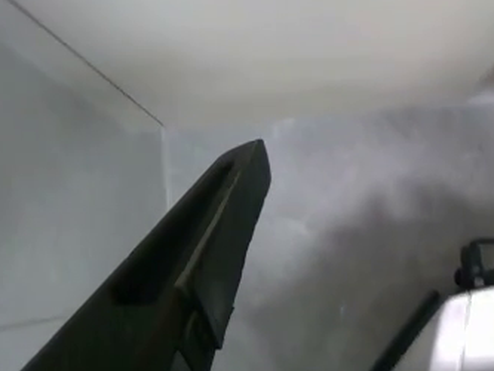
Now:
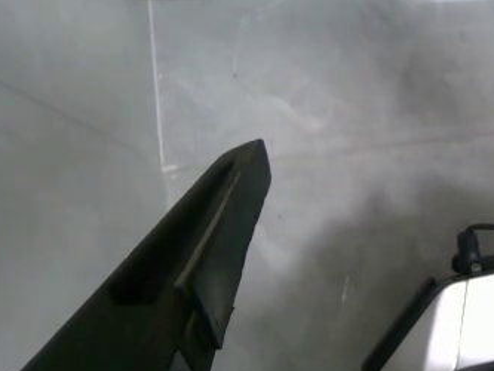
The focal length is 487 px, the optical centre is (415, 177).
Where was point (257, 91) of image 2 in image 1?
[271, 211]
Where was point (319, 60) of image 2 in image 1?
[335, 176]
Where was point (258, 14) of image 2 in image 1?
[274, 129]
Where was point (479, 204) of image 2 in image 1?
out of view
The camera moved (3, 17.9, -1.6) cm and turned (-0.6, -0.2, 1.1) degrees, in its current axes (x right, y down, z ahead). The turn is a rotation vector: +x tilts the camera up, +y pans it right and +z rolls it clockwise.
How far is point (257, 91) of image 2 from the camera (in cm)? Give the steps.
Same point in image 1: (271, 211)
Lens distortion: small
Corrected for the turn = (271, 211) rotated by (0.6, 0.2, -1.1) degrees = (274, 209)
Parallax in y = 209 - 91 = 118 px
Pixels from centre = 209 - 177 = 32 px
Depth = (focal length * move down - pixels from centre * move ahead) / parallax = (487 * 17.9 - 32 * (-1.6)) / 118 = (8717.3 - (-51.2)) / 118 = 8768.5 / 118 = 74.3 cm
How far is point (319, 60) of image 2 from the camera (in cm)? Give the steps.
Same point in image 1: (335, 176)
Lens distortion: small
Corrected for the turn = (335, 176) rotated by (0.6, 0.2, -1.1) degrees = (337, 172)
Parallax in y = 172 - 60 = 112 px
Pixels from centre = 172 - 177 = -5 px
Depth = (focal length * move down - pixels from centre * move ahead) / parallax = (487 * 17.9 - (-5) * (-1.6)) / 112 = (8717.3 - 8) / 112 = 8709.3 / 112 = 77.8 cm
